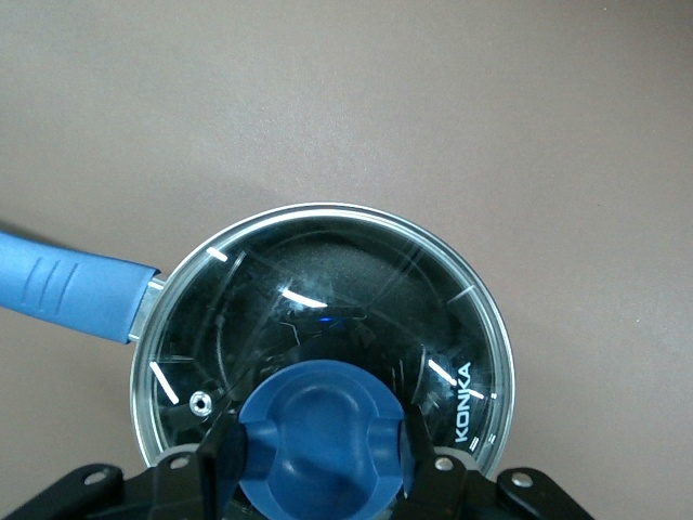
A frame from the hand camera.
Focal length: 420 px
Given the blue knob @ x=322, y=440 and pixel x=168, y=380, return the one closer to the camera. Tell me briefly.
For the blue knob @ x=322, y=440 versus pixel x=168, y=380, closer to the camera is the blue knob @ x=322, y=440.
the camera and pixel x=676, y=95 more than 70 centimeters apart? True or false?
false
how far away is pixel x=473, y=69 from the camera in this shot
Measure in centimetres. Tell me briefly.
Pixel x=473, y=69 appears at a camera distance of 26.8 centimeters.
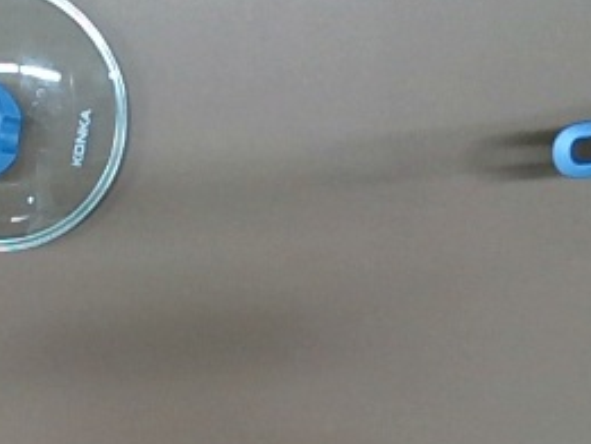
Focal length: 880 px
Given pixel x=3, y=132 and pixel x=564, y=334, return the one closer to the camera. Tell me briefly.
For pixel x=3, y=132 versus pixel x=564, y=334, closer to the camera is pixel x=3, y=132.
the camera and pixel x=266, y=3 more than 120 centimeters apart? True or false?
false
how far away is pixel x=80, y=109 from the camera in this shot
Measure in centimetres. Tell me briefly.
Pixel x=80, y=109 appears at a camera distance of 53.1 centimeters.
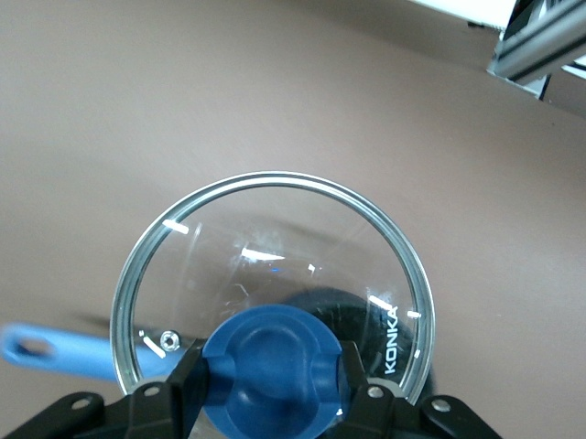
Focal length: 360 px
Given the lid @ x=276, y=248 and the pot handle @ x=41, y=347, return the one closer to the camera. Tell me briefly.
For the lid @ x=276, y=248 versus the pot handle @ x=41, y=347, closer to the camera is the lid.
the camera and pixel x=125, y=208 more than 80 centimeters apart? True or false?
false
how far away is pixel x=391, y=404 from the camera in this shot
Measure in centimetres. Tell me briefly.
Pixel x=391, y=404 appears at a camera distance of 10.9 centimeters.
